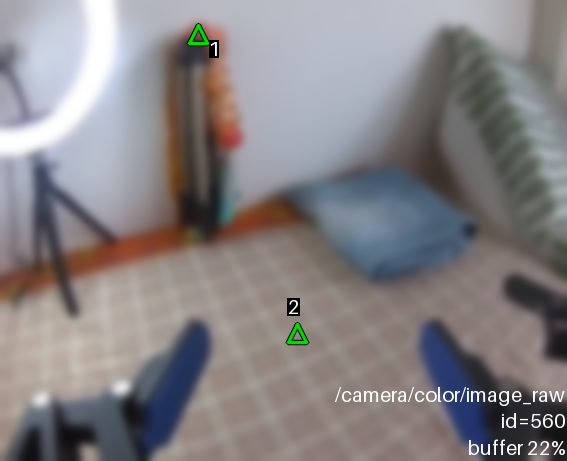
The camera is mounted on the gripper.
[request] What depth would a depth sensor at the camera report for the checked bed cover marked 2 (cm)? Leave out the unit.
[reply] 31.6
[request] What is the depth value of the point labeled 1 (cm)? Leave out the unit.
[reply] 32.6
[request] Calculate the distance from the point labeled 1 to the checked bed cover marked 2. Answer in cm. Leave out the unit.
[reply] 37.2
